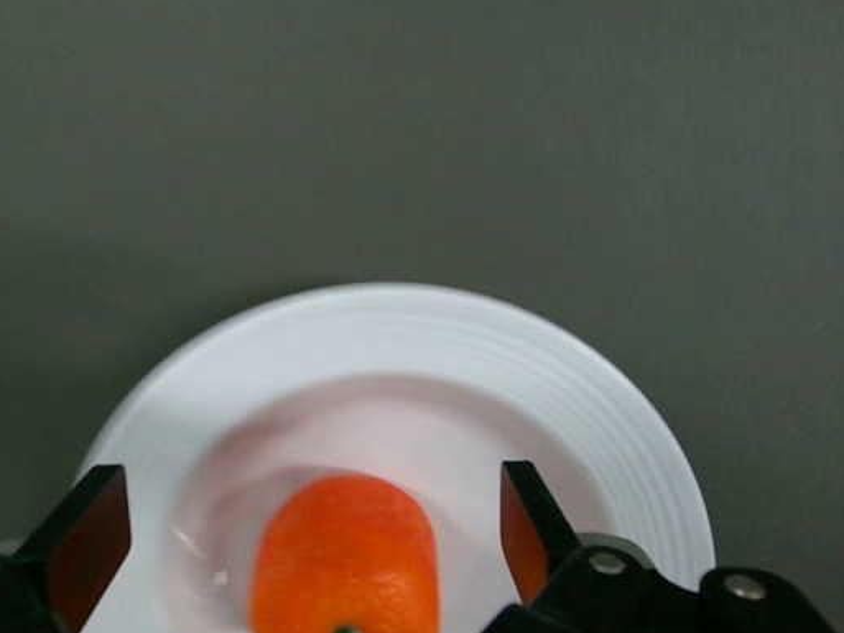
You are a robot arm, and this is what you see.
> side-to-side offset of the plate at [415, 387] from fingertips
Tell me briefly.
Looks like 30 mm to the right.
> Horizontal and vertical move so the jaws point at the orange? Tell me briefly.
Jog 7 mm to the right and 29 mm down.
> For the hand to aim right at the plate, up or down according to its camera? Tell me briefly.
Head up to aim at the plate.
> Give the along-axis distance from the fingertip plane to the plate. Tell me briefly.
The plate: 53 mm.
> Robot, how far forward along the tool axis is the orange from your fingertips? Tell me briefly.
15 mm ahead.
